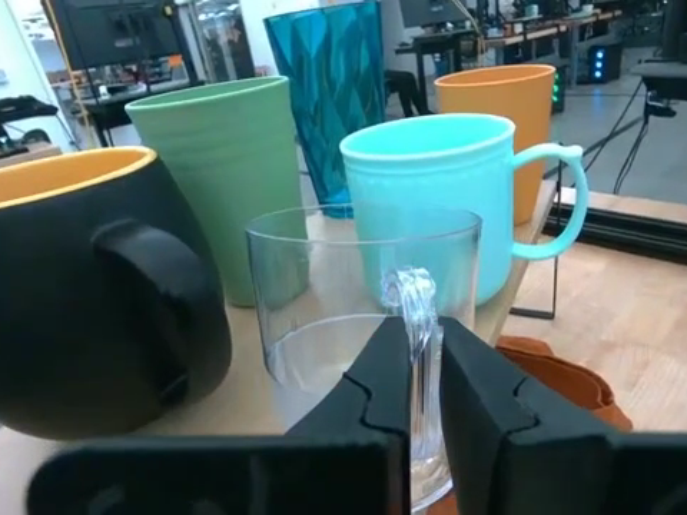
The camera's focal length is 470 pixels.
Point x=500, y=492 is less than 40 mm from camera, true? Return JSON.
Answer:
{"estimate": false}
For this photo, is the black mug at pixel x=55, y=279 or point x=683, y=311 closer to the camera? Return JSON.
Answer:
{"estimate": "black mug at pixel x=55, y=279"}
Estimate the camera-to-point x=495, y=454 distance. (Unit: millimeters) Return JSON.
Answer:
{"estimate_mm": 61}
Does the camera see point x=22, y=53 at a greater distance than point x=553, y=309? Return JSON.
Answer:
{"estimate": true}
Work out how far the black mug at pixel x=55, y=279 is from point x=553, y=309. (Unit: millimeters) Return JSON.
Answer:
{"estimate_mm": 446}
